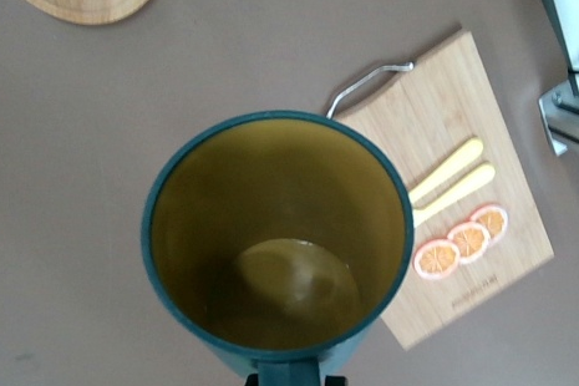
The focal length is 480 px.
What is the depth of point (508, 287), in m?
0.672
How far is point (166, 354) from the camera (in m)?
0.588
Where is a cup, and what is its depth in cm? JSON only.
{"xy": [279, 224], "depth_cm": 21.4}
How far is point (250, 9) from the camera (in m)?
0.435
